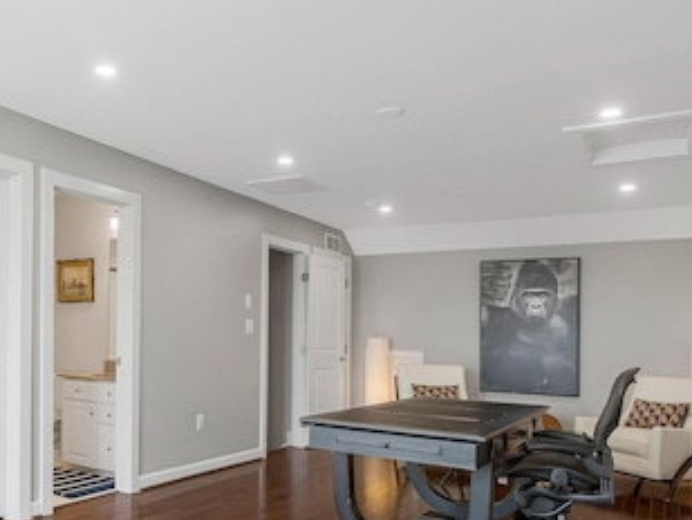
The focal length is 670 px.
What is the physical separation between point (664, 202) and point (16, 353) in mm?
5574

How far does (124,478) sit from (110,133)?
2.33m

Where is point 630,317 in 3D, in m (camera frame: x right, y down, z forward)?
(2.57, 0.59, 6.94)

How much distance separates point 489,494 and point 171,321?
276 centimetres

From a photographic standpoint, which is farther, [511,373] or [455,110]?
[511,373]

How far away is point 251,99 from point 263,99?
0.06 m

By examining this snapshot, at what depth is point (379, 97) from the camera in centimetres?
372

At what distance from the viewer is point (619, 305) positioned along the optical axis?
275 inches

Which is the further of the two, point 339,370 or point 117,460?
point 339,370

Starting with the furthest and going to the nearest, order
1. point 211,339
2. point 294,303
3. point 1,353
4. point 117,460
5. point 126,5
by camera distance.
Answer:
point 294,303 → point 211,339 → point 117,460 → point 1,353 → point 126,5

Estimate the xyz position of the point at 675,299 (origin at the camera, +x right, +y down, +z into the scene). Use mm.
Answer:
(2887, 412, 6842)

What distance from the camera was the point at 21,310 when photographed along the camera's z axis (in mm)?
3549

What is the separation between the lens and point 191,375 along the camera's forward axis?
197 inches

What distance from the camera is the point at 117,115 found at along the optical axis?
374 centimetres

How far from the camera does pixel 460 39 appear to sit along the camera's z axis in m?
3.09

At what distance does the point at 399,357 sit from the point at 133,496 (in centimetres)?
388

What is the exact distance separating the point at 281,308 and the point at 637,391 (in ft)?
10.6

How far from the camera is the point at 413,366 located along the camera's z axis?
704 cm

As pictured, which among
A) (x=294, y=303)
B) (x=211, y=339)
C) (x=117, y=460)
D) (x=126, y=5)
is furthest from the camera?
(x=294, y=303)

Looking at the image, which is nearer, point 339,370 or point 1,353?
point 1,353

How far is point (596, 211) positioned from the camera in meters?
6.92

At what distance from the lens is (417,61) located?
329cm

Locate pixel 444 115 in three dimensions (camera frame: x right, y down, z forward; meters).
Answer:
(0.50, -0.78, 4.03)
